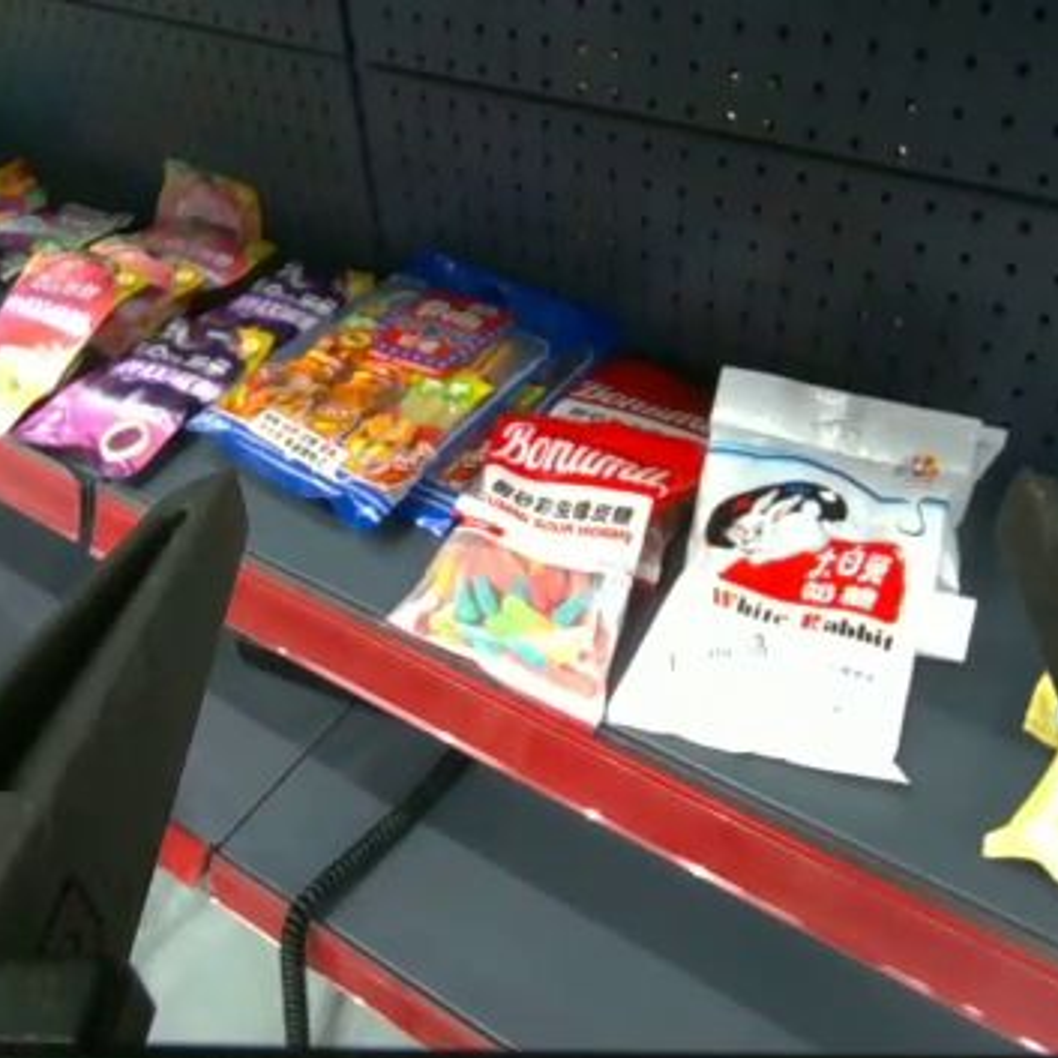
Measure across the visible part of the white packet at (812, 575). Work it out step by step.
Real size ≈ 13.9 cm
Opposite edges: (691, 545), (970, 614)
Apparent size = √((970 − 691)² + (614 − 545)²) = 287 px
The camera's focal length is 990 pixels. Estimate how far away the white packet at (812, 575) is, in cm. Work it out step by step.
Depth = focal length × real size / apparent size = 990 × 13.9 / 287 = 47.9 cm
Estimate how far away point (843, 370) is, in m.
0.625
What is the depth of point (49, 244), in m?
0.828
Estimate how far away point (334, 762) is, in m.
0.924
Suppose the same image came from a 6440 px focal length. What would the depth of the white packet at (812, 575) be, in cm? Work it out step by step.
Depth = focal length × real size / apparent size = 6440 × 13.9 / 287 = 311.9 cm
